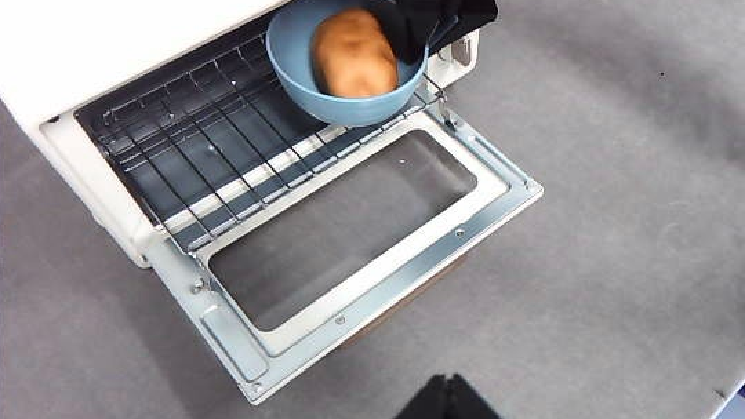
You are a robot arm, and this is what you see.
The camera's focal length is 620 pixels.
the table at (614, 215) to the potato at (358, 53) straight line (cm) ... 27.2
depth at the potato (cm) ... 46.7
less depth (the table vs the bowl) ... bowl
the potato width across (cm) ... 5.9
